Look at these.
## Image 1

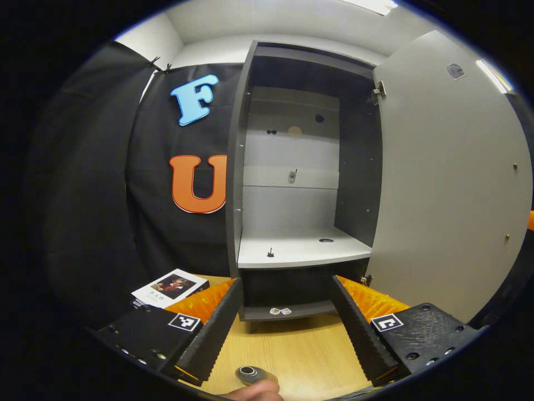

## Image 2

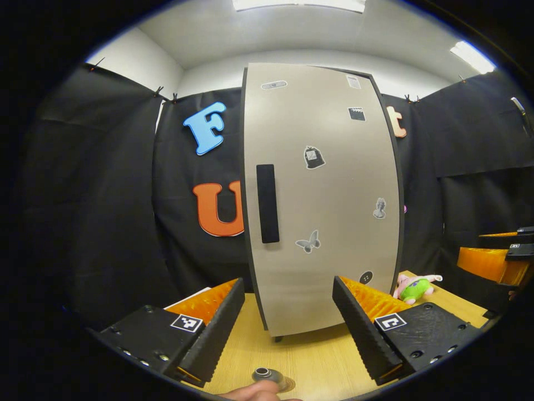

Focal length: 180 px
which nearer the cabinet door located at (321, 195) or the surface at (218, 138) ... The cabinet door located at (321, 195)
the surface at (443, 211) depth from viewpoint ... 73 cm
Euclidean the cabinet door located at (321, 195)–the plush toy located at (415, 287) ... 55 cm
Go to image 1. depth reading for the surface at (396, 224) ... 26 cm
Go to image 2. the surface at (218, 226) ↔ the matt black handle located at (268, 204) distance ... 61 cm
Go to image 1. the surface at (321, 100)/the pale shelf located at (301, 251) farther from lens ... The surface at (321, 100)
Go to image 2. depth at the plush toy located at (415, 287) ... 39 cm
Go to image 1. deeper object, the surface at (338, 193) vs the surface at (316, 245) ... The surface at (338, 193)
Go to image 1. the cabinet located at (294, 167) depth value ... 51 cm
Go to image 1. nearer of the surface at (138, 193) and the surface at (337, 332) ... The surface at (337, 332)
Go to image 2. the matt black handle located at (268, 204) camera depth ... 32 cm
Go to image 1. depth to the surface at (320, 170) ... 52 cm
